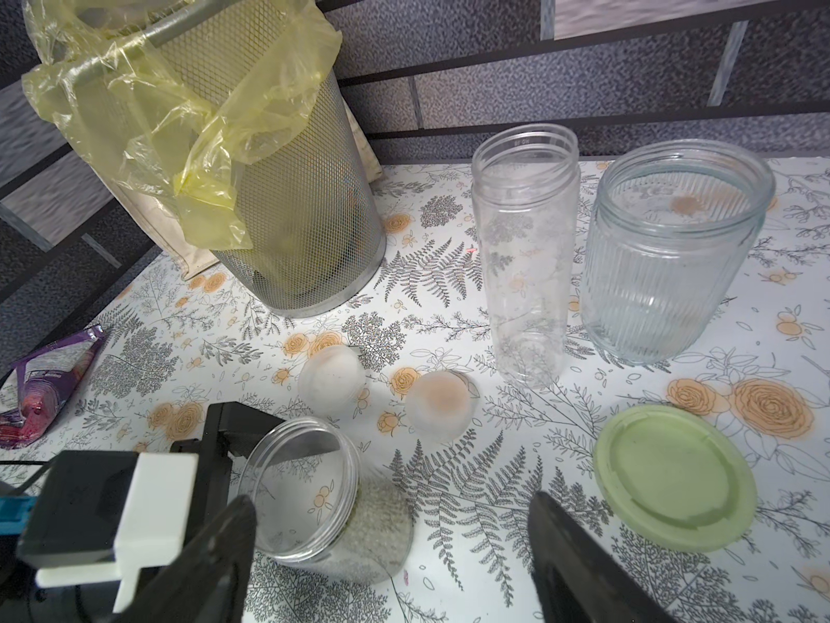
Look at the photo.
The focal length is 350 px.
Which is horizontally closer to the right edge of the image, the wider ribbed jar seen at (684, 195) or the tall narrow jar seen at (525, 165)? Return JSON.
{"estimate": "the wider ribbed jar"}

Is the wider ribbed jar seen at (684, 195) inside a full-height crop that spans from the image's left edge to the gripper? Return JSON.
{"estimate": "no"}

